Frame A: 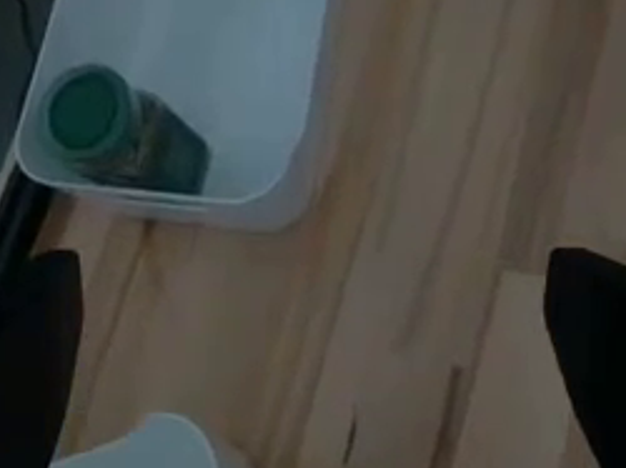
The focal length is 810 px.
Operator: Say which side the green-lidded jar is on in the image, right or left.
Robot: left
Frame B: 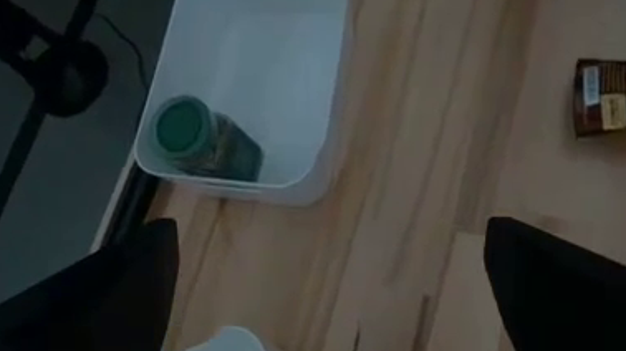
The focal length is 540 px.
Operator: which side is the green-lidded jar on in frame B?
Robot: left
